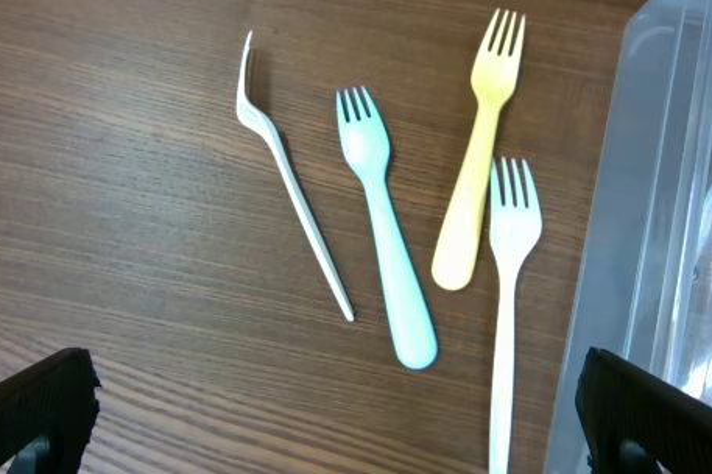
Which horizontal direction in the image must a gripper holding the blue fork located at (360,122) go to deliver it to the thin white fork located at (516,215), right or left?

Right.

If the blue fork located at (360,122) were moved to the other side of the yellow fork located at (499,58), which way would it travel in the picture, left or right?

Right.

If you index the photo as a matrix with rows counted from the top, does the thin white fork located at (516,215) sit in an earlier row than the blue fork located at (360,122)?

No.

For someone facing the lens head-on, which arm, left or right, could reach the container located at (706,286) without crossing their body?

Left.

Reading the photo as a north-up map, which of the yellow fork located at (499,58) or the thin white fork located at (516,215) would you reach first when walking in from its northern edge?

The yellow fork.

